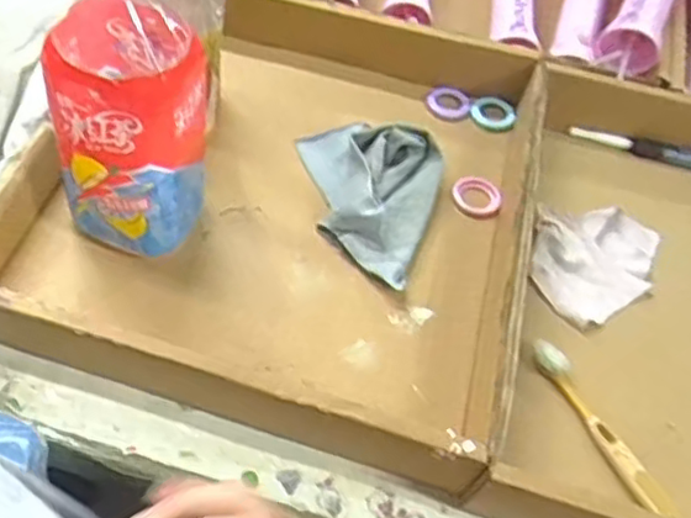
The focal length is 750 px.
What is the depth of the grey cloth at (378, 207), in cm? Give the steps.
Edge pixels: (395, 123), (395, 290)
Physical size ≈ 12.8 cm
Size in the image = 290 − 123 = 167 px
Depth = focal length × physical size / size in the image = 750 × 12.8 / 167 = 57.5 cm
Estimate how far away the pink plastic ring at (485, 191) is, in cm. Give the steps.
Edge pixels: (451, 196), (502, 196)
Physical size ≈ 4.1 cm
Size in the image = 502 − 451 = 51 px
Depth = focal length × physical size / size in the image = 750 × 4.1 / 51 = 60.3 cm
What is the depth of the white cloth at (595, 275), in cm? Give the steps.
Edge pixels: (530, 267), (652, 267)
Physical size ≈ 9.1 cm
Size in the image = 652 − 530 = 122 px
Depth = focal length × physical size / size in the image = 750 × 9.1 / 122 = 55.9 cm
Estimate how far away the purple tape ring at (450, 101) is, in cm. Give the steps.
Edge pixels: (424, 102), (471, 102)
Physical size ≈ 4.1 cm
Size in the image = 471 − 424 = 47 px
Depth = focal length × physical size / size in the image = 750 × 4.1 / 47 = 65.4 cm
